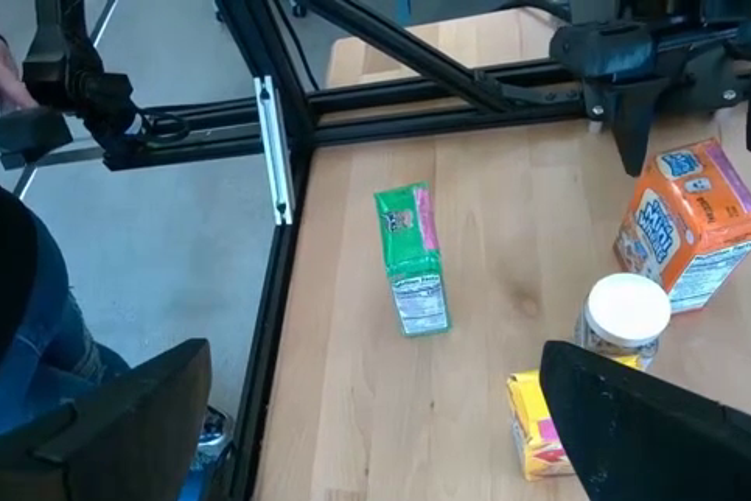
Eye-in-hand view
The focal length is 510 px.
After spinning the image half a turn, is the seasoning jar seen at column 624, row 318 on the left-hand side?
yes
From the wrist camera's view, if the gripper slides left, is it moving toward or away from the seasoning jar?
away from
